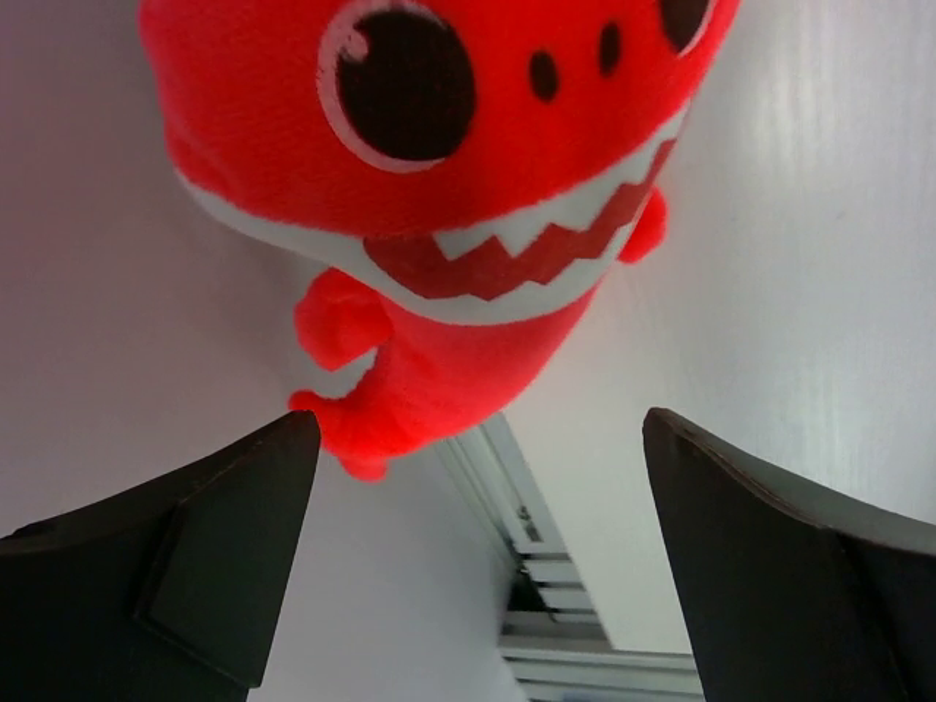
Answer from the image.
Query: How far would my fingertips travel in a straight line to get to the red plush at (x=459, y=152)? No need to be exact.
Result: 8 cm
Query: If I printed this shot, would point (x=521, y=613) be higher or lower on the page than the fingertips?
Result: lower
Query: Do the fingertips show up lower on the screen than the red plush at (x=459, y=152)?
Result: yes
